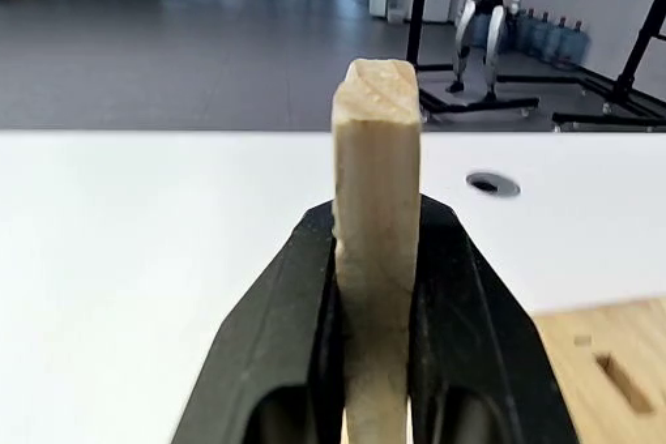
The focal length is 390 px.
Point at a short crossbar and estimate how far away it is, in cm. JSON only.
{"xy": [376, 124], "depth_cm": 5.7}
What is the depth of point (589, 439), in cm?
18.6
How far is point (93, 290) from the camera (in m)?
0.26
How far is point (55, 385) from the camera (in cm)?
20.6
